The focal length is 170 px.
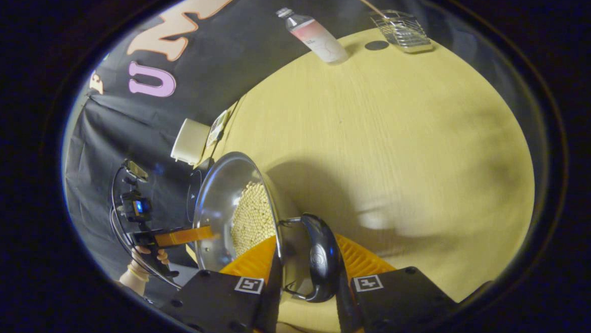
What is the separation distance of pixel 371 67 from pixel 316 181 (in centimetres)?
24.8

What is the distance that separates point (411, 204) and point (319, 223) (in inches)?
3.96

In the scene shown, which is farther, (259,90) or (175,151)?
(175,151)

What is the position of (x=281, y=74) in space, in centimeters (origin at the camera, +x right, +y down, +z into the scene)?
(-5.0, -33.0, 43.3)

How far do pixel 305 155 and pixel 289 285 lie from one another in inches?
7.98

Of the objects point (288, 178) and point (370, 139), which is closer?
point (370, 139)

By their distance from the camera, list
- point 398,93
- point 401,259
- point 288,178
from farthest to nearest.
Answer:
point 288,178, point 398,93, point 401,259

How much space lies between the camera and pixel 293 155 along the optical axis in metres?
0.268

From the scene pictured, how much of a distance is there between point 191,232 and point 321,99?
383 millimetres

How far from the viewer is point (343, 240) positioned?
12.1cm

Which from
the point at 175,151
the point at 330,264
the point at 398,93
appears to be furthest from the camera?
the point at 175,151

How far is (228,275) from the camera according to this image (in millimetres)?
65

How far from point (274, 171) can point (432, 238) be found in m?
0.267

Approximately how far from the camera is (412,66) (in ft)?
0.510

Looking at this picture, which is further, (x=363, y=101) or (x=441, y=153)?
(x=363, y=101)

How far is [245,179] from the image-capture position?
27.1 centimetres

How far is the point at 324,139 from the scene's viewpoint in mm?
234

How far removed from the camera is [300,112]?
29.5 centimetres

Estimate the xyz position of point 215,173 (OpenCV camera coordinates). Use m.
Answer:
(-0.148, 0.013, 0.270)

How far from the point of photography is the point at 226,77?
1.527 feet

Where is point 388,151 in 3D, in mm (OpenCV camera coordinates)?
(106, -21, 163)

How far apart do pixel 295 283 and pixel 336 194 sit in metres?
0.127

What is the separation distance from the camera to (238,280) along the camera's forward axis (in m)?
0.061
